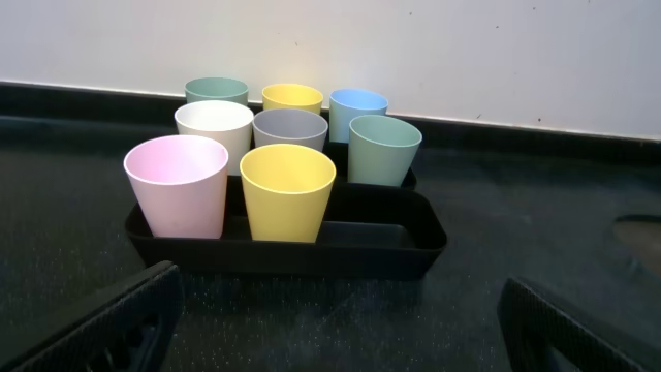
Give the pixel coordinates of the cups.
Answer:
[279,191]

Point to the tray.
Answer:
(398, 243)

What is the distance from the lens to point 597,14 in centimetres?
43.3

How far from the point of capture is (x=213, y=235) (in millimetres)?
289

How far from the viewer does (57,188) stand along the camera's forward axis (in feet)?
1.13

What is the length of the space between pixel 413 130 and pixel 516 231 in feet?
0.53

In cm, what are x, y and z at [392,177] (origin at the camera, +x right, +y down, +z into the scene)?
(7.2, -1.0, 34.3)

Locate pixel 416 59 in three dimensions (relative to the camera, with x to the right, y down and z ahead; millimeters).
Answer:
(126, -171, 447)

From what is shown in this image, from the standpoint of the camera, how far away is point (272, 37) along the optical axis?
42.3cm

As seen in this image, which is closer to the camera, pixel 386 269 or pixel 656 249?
pixel 386 269

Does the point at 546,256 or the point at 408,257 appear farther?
the point at 546,256

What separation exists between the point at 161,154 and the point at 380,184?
0.21 m

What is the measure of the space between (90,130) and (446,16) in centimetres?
49.2

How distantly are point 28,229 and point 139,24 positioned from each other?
26.6 cm

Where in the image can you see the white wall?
[496, 52]

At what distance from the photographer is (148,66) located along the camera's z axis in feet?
1.43

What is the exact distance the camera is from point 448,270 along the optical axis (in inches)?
12.18

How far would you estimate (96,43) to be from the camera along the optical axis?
1.373ft

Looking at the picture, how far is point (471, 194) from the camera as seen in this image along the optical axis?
421 mm

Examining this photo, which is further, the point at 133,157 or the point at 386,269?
the point at 386,269
